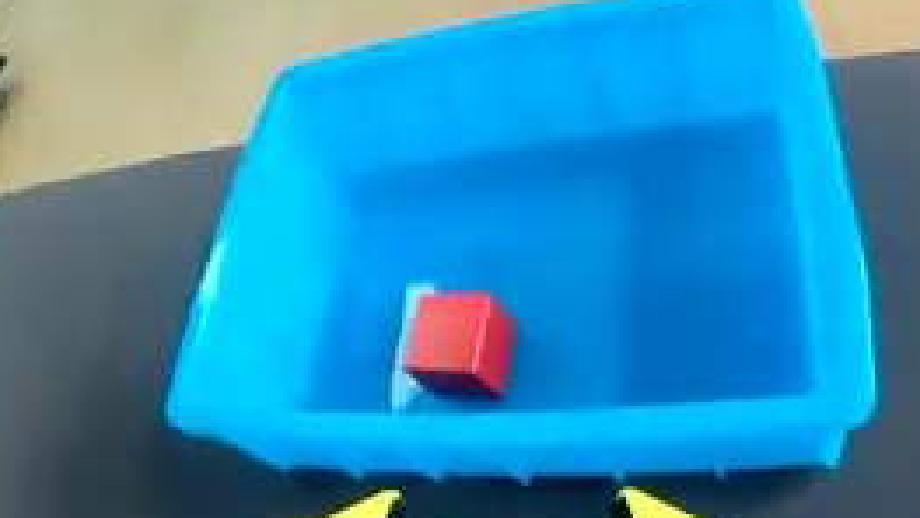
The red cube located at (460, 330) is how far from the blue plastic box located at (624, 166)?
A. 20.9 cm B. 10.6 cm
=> B. 10.6 cm
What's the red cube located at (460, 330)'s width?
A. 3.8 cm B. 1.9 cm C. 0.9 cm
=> A. 3.8 cm
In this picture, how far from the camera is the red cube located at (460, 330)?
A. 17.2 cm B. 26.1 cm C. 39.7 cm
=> B. 26.1 cm
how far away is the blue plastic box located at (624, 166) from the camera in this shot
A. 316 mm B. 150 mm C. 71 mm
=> A. 316 mm
